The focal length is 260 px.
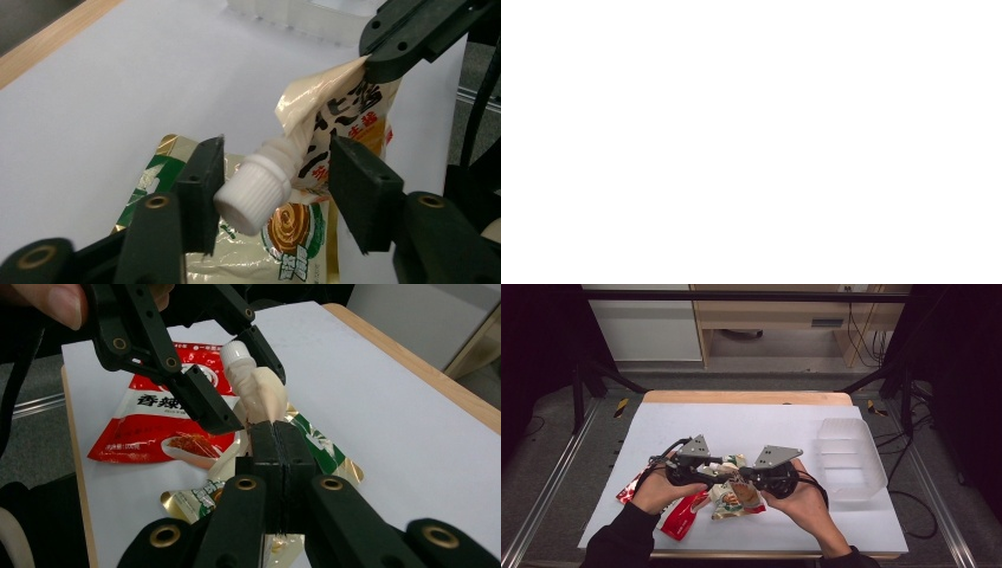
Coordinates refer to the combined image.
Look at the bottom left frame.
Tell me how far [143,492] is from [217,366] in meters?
0.214

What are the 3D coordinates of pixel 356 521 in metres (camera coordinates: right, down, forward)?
(0.023, 0.021, 0.056)

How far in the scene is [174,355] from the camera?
0.122 metres

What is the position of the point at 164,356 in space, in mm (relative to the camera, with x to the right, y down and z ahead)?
(-40, -32, 119)

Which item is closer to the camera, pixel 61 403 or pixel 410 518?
pixel 410 518

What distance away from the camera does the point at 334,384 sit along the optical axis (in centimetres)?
39.6

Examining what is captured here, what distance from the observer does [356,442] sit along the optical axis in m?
0.326

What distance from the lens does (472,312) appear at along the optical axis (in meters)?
1.112

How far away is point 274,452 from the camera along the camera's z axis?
82 millimetres

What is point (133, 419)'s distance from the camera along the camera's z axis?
0.998ft

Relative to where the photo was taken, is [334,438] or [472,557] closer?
[472,557]

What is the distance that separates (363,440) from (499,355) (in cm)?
183.1

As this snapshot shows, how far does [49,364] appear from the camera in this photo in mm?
1333

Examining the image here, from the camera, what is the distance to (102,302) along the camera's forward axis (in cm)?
11.1

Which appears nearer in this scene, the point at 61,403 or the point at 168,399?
the point at 168,399

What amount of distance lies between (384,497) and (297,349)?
0.278m

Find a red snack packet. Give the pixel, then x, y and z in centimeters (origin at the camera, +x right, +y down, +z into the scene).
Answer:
(160,420), at (-10.6, -0.6, 30.2)

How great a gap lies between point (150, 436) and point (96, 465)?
0.067m
